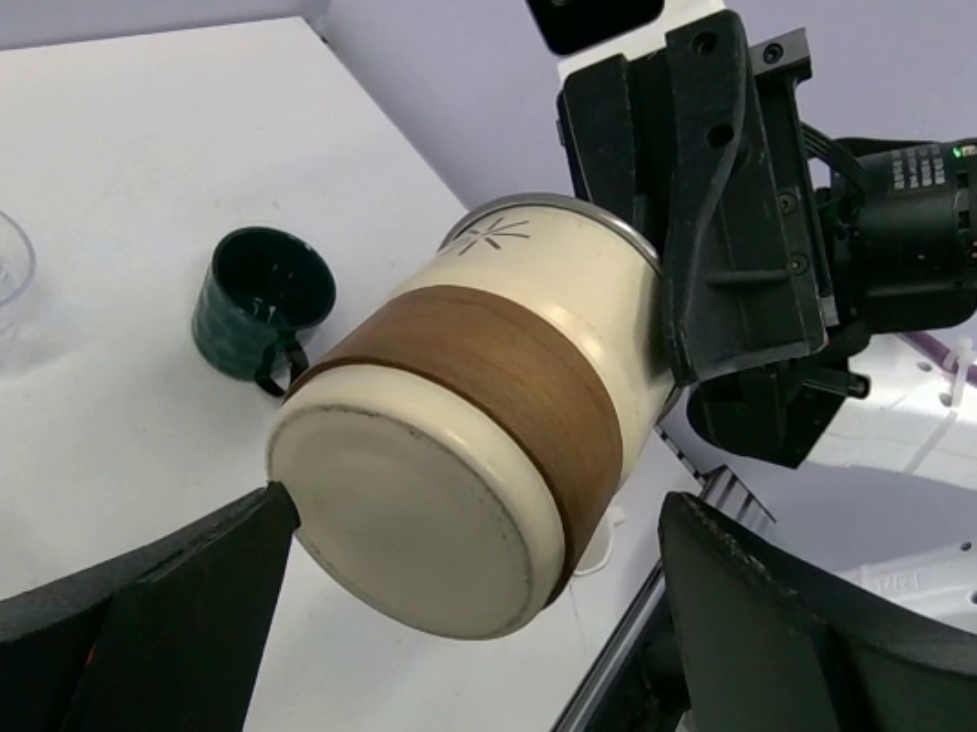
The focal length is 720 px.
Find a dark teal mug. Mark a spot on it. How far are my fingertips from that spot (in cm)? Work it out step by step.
Where the fingertips would meet: at (472, 504), depth ≈ 14.9 cm
Dark teal mug: at (271, 291), depth ≈ 56.4 cm
Ahead = object depth − fingertip depth = 56.4 − 14.9 = 41.5 cm
Right of the fingertips ≈ -17.6 cm
Down from the fingertips ≈ -11.9 cm
Straight-line distance = √(ahead² + right² + down²) = √(41.5² + (-17.6)² + (-11.9)²) = 46.6 cm
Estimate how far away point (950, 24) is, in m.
0.533
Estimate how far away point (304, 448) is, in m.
0.135
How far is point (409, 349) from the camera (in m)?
0.128
